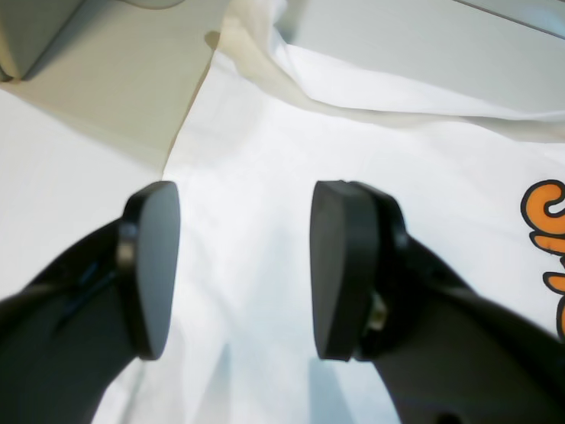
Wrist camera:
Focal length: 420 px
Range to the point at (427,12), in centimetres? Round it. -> Roughly 36 centimetres.
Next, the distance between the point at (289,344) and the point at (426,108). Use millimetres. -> About 200 millimetres.
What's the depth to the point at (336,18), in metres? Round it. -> The point at (336,18) sits about 0.34 metres away.
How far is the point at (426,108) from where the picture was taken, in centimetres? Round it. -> The camera is 31 centimetres from the point at (426,108).
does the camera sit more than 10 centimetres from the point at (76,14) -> yes
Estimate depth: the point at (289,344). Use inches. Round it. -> Somewhere near 8 inches.
